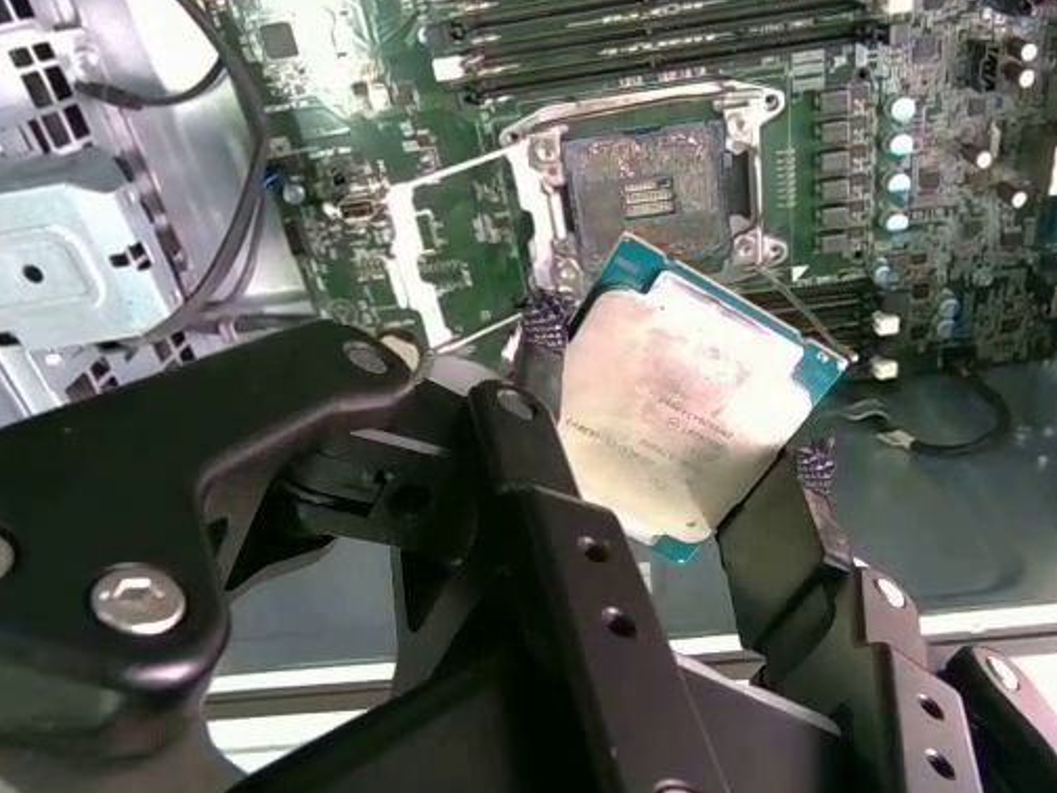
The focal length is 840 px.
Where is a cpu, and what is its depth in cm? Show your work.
Location: (691, 405)
Edges: (567, 347), (768, 465)
Apparent size = √((768 − 567)² + (465 − 347)²) = 233 px
Actual size ≈ 4.1 cm
Depth = focal length × actual size ÷ apparent size = 840 × 4.1 ÷ 233 = 14.8 cm
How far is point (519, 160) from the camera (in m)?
0.296
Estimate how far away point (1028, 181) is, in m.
0.301
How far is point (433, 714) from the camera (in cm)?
6.9
